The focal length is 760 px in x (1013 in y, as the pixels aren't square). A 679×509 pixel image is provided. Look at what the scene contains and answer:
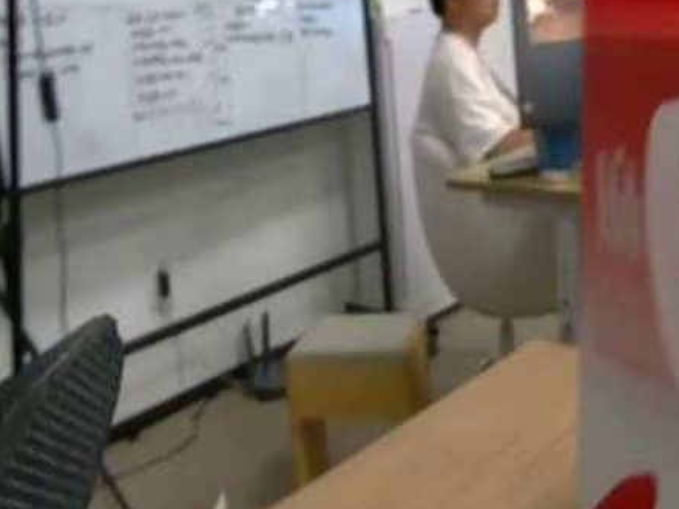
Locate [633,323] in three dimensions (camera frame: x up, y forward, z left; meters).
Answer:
(-0.027, 0.392, -0.155)

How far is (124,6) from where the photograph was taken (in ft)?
7.682

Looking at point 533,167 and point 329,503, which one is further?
point 533,167

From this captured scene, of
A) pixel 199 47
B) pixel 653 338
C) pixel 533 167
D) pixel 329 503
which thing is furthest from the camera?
pixel 199 47

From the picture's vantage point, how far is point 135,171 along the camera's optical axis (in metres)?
2.637

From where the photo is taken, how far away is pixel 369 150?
3430mm

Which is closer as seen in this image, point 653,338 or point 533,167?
point 653,338

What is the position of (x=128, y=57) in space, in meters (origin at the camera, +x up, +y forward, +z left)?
(0.462, 2.368, 0.660)

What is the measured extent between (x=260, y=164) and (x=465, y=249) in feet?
3.545

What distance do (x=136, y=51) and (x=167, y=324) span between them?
2.585ft

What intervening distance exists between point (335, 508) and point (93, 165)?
1894mm

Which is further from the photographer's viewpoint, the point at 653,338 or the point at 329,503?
the point at 329,503

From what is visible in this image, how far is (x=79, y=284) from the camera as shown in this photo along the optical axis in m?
2.557

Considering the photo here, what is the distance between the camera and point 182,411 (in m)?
2.865

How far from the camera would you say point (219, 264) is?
2930 millimetres

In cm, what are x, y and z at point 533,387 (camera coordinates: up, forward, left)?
(-10.1, 75.3, -19.5)

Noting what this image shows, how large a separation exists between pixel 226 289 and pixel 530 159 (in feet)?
5.299

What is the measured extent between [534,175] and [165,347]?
165.3 centimetres

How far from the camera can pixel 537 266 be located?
210.1 centimetres

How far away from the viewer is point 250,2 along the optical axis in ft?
8.717

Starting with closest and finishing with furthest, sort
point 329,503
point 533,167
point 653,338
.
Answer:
point 653,338 < point 329,503 < point 533,167

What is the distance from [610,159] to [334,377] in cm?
167.3

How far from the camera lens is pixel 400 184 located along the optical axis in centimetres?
322.3
